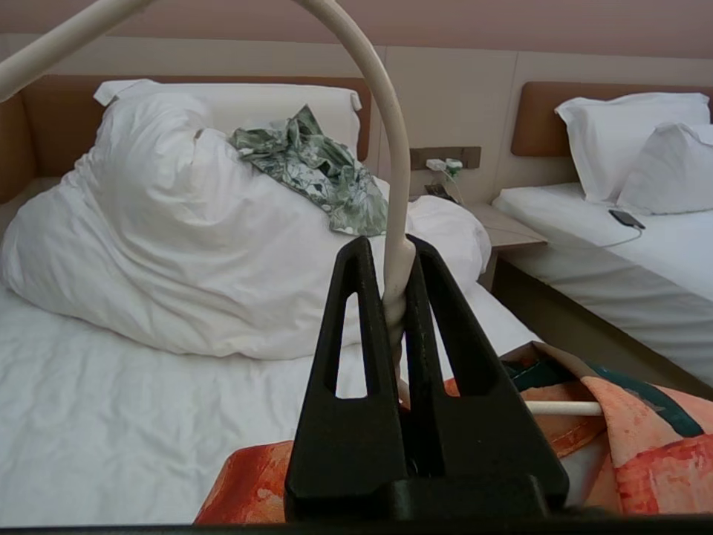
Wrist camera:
Prompt: How far is the bunched white duvet at (165,246) away from the green leaf-print garment at (313,166) (feet)? Leave out the unit.
Response: 1.1

Prompt: camera to the spot at (610,80) distance pls
Give it in feet. Leave out the unit.
Response: 6.7

Prompt: Which of the green leaf-print garment at (313,166) or the nightstand at (507,235) is the shorter distance from the camera?
Response: green leaf-print garment

Prompt: What distance is the phone at (625,218) from the camera at (feet)? Leave out the unit.
Response: 5.7

Prompt: The bunched white duvet at (165,246) — depth (feet)? Leave out the unit.
Response: 3.0

Prompt: Which is the more distant of the spot at (473,24) and the spot at (105,84)?
Response: spot at (473,24)

Prompt: Kindly provide the distance between the spot at (473,24) and the spot at (610,80). Give it in feet. Leave out the unit.
Response: 2.3

